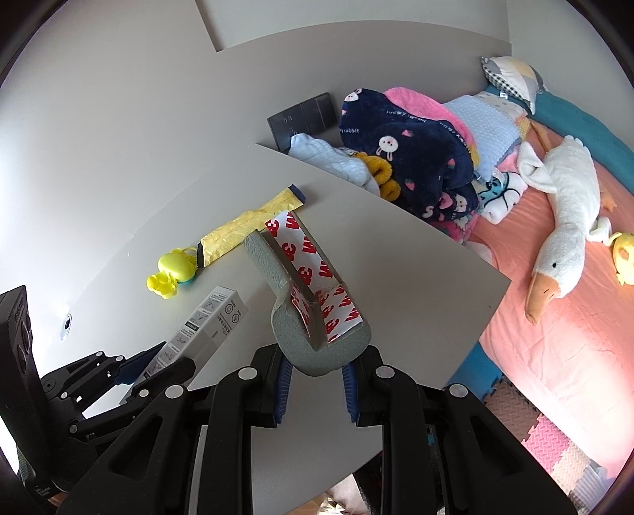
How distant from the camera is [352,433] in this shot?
0.148 metres

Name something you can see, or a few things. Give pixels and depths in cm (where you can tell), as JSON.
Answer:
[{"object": "white plush goose", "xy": [567, 222]}, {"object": "pink sheet", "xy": [575, 337]}, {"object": "grey foam corner guard", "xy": [313, 349], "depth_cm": 8.2}, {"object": "wall socket panel", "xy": [303, 117], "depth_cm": 47.0}]

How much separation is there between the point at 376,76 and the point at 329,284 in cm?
69.3

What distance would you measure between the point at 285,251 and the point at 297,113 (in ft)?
1.561

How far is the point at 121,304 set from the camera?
28.2cm

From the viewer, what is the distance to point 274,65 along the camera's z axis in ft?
1.174

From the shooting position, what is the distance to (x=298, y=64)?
0.383m

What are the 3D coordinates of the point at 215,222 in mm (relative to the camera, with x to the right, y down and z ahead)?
(-143, -62, 322)

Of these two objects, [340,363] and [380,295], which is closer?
[340,363]

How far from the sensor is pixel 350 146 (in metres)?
0.490

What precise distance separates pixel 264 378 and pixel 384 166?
0.400 meters

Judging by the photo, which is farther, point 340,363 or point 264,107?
point 264,107

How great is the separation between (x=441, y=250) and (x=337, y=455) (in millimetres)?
202

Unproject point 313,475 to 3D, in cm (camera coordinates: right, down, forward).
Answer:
(-0.3, 15.7, 13.3)

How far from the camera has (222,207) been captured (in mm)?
338

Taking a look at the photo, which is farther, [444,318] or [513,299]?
[513,299]

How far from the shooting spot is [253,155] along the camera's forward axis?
413 mm

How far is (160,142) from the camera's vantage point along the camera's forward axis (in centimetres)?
32.4
